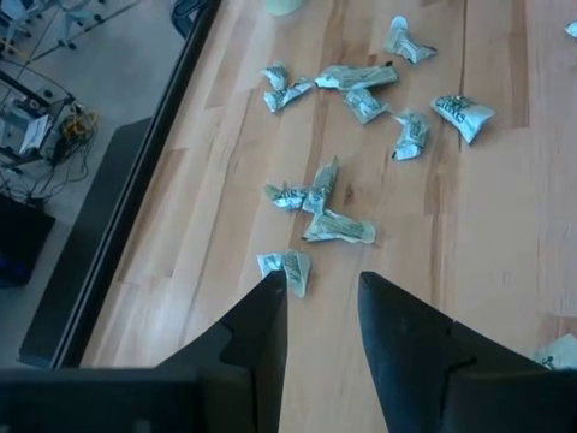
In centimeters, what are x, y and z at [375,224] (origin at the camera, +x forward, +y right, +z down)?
(29.1, 6.5, 0.6)

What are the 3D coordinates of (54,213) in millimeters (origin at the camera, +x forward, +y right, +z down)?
(2534, -1534, -20)

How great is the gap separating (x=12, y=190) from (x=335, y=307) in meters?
3.250

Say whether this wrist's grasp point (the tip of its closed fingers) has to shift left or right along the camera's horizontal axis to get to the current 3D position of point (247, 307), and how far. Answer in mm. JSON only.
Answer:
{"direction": "left", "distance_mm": 19}

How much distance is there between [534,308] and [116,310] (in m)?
0.375

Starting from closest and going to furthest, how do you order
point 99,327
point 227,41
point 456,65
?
1. point 456,65
2. point 99,327
3. point 227,41

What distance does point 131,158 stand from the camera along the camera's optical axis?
7.530ft

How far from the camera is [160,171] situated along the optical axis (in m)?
0.478

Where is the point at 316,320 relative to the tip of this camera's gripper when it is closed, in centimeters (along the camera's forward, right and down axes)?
(17.2, 1.0, 5.5)

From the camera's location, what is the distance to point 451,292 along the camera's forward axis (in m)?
0.241

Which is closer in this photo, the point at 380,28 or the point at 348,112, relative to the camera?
the point at 348,112

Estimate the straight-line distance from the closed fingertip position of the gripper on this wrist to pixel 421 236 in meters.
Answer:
0.179

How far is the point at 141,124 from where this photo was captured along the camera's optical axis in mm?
2419

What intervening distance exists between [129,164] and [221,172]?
2.077 meters

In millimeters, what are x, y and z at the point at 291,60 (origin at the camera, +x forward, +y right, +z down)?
(437, 3, -174)

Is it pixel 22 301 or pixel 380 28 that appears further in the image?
pixel 22 301

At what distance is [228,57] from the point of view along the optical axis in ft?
1.675

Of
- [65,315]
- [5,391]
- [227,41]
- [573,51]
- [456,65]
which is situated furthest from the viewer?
[65,315]

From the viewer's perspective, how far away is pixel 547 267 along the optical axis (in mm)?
220

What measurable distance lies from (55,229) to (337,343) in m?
2.636

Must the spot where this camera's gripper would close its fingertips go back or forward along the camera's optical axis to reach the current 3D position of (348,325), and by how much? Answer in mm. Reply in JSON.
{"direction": "forward", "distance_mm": 158}

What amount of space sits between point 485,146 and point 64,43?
4494 mm

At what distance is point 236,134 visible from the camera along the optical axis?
16.97 inches

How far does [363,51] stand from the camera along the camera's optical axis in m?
0.381

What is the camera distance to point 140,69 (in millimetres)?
2803

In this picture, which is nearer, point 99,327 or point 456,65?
point 456,65

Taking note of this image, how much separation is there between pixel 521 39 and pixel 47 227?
278.3 cm
